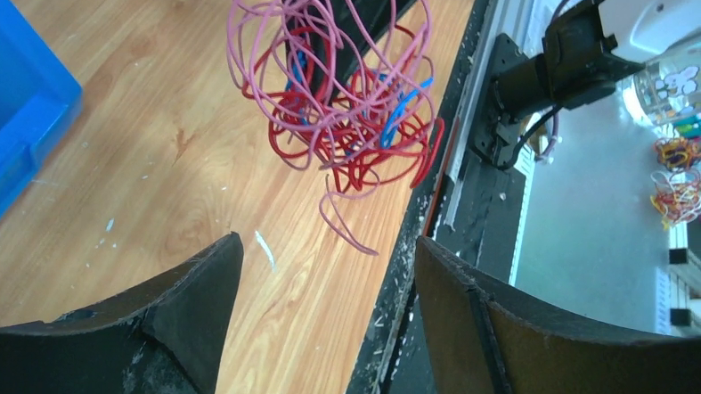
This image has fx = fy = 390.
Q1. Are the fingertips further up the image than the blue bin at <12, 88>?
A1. no

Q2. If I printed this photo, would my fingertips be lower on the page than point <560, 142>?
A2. yes

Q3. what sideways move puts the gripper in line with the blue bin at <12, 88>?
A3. left: 0.162 m

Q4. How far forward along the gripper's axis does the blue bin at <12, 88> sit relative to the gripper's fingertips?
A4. about 0.086 m

